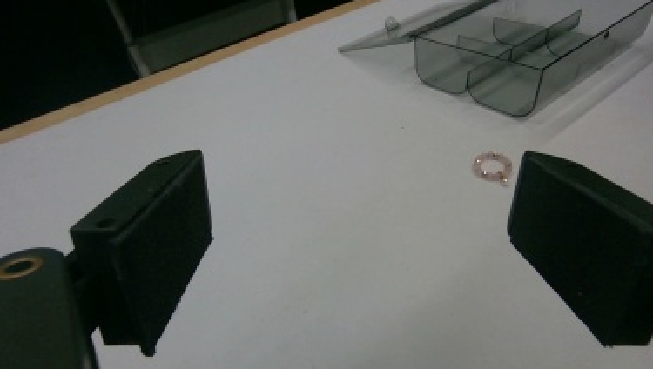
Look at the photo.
Which is the closer of the two, the spot at pixel (404, 216) or the spot at pixel (594, 354)?
The spot at pixel (594, 354).

how much further is the spot at pixel (176, 129) than the spot at pixel (549, 70) from the cam
Roughly 0.109 m.

How far from the spot at pixel (176, 129) is the spot at pixel (345, 47)?
Roughly 0.227 m.

Of the spot at pixel (345, 47) and the spot at pixel (587, 303), which lies nearer to the camera?
The spot at pixel (587, 303).

what depth is the spot at pixel (218, 352) at
Roughly 0.190 m.

